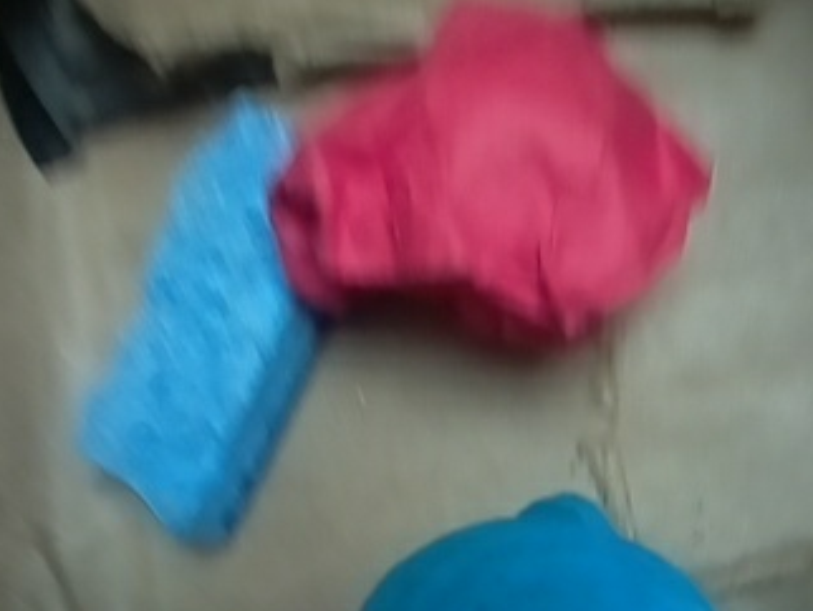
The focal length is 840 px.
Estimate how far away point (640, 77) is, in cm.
15.5
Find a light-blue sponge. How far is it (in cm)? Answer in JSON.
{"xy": [190, 407], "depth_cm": 13.9}
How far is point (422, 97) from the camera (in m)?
0.110
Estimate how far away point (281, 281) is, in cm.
13.7
